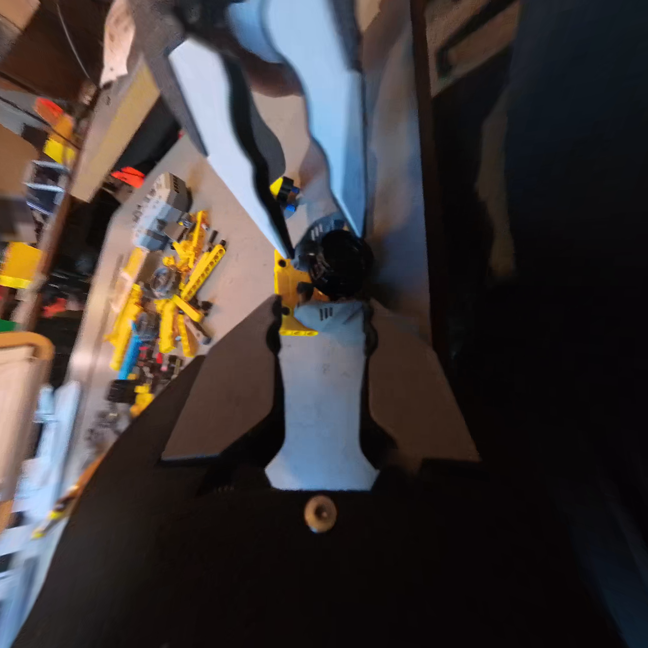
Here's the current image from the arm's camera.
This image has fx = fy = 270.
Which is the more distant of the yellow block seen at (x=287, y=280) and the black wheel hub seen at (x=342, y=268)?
The yellow block
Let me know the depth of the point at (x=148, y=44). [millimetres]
Around 122 mm
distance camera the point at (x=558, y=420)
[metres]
Around 0.161 m
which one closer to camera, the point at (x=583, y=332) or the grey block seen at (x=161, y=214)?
The point at (x=583, y=332)
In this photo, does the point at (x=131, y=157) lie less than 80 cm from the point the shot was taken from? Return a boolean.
True
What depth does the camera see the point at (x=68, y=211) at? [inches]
Around 58.9 in
